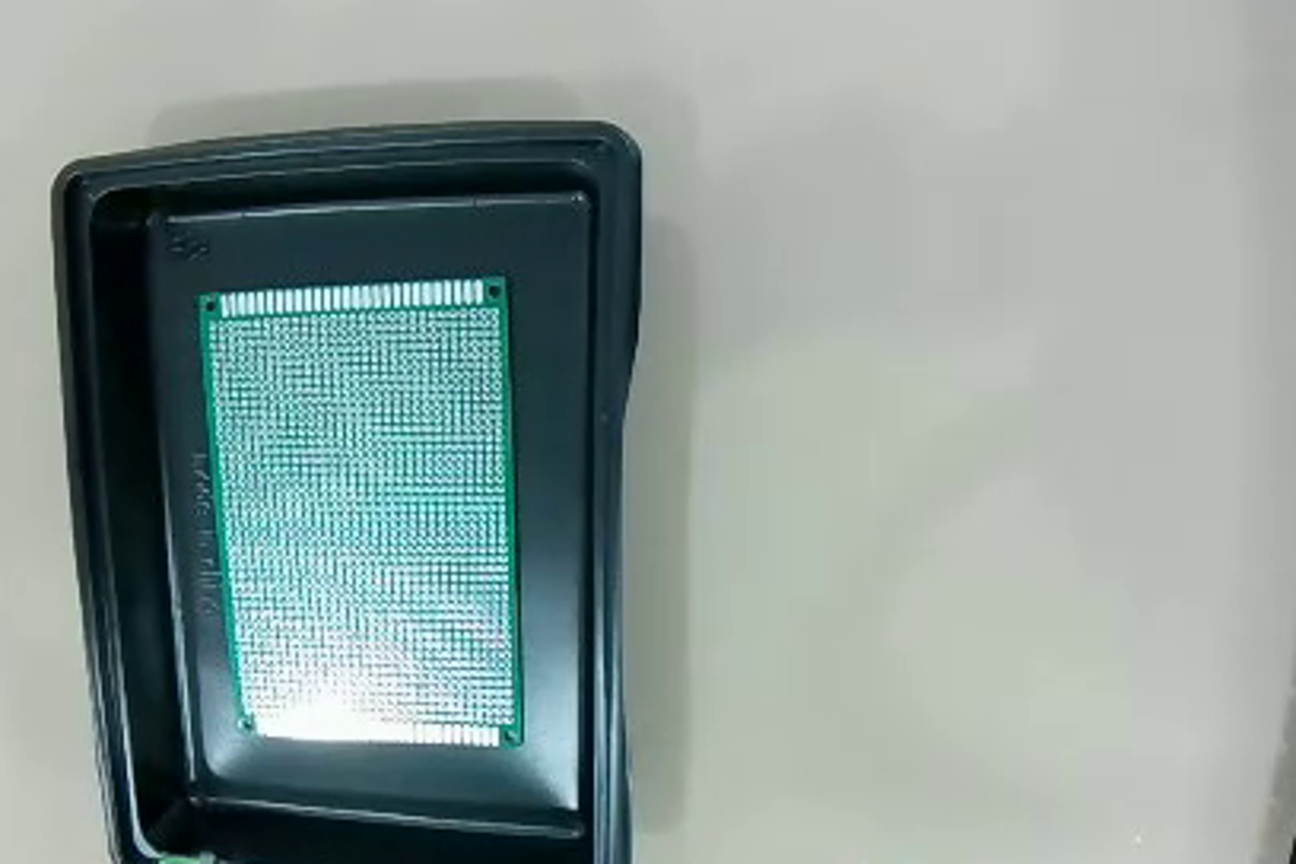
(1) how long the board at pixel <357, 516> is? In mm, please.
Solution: 120mm
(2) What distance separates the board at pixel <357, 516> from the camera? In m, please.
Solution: 0.288m
